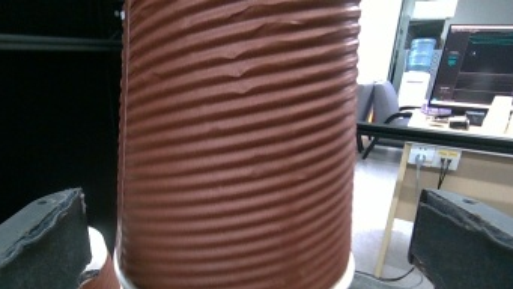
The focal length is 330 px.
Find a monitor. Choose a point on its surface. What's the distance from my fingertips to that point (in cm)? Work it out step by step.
Where the fingertips would meet: pixel (247, 199), depth ≈ 11.2 cm
Monitor: pixel (491, 53), depth ≈ 144.4 cm
Forward = object depth − fingertip depth = 144.4 − 11.2 = 133.2 cm
Right of the fingertips ≈ 118.9 cm
Down from the fingertips ≈ -57.1 cm
Straight-line distance = √(forward² + right² + down²) = √(133.2² + 118.9² + (-57.1)²) = 187.5 cm
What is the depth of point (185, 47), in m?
0.08
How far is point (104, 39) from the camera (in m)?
1.13
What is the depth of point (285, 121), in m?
0.08
